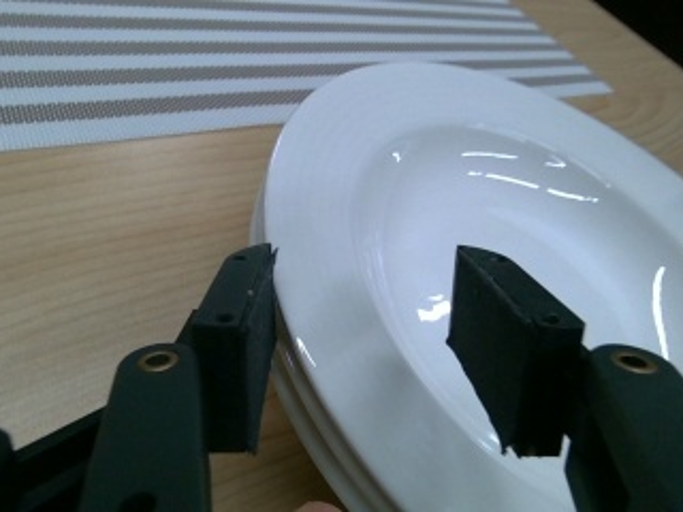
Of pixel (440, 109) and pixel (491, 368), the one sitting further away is pixel (440, 109).
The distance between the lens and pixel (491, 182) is 21.0 cm.
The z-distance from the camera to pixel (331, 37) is 30.1 cm.
